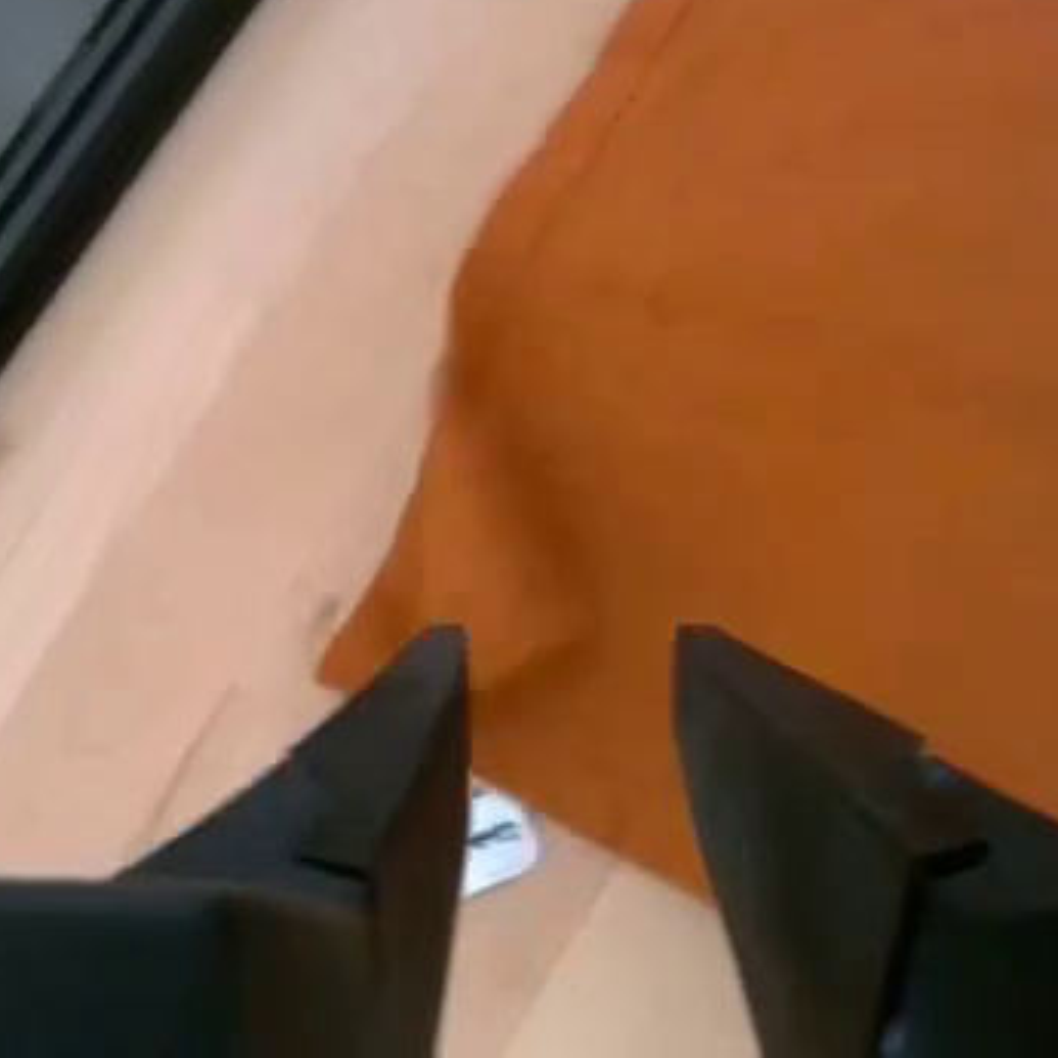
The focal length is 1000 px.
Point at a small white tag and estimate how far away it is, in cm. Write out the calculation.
Position in the image: (504, 844)
Endpoints: (499, 884), (506, 795)
Apparent size = √((506 - 499)² + (884 - 795)²) = 89 px
True size ≈ 1.7 cm
Distance from the camera = focal length × true size / apparent size = 1000 × 1.7 / 89 = 19.1 cm
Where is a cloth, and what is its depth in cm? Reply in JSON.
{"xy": [946, 387], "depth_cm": 19.9}
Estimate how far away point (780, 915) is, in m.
0.080
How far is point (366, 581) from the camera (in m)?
0.224
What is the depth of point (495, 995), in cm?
19.3
